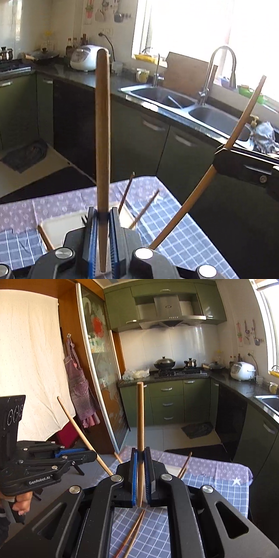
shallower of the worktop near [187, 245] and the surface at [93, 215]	surface at [93, 215]
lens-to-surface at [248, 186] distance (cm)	81
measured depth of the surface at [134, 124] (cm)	112
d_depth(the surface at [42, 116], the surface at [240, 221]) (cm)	87
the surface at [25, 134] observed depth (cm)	176
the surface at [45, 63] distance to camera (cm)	174
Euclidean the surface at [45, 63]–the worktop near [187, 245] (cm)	192
